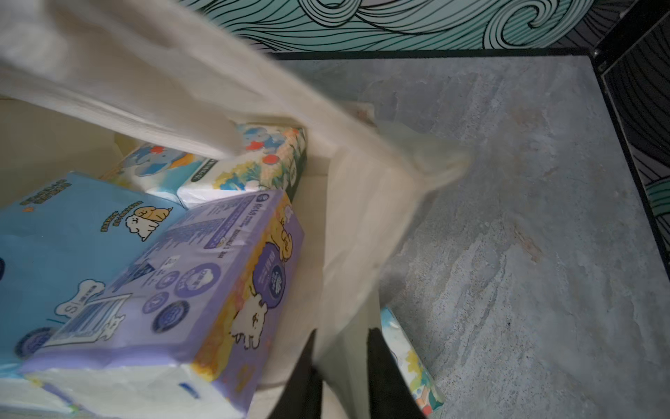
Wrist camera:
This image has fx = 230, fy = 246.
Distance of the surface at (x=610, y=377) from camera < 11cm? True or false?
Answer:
false
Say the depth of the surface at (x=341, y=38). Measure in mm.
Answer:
roughly 445mm
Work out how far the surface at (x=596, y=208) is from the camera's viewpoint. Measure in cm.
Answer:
roughly 31.2cm
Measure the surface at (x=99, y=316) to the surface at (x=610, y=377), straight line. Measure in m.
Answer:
roughly 0.439m
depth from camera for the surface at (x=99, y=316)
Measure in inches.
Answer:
roughly 3.9in
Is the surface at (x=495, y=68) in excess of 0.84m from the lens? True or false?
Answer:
false
